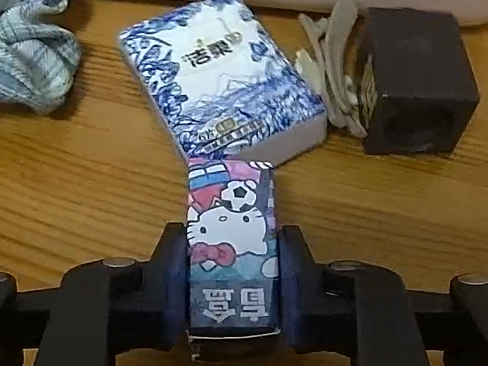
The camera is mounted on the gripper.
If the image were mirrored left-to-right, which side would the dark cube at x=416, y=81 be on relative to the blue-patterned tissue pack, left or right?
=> left
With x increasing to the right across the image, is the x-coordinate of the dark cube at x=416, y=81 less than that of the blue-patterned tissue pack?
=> no
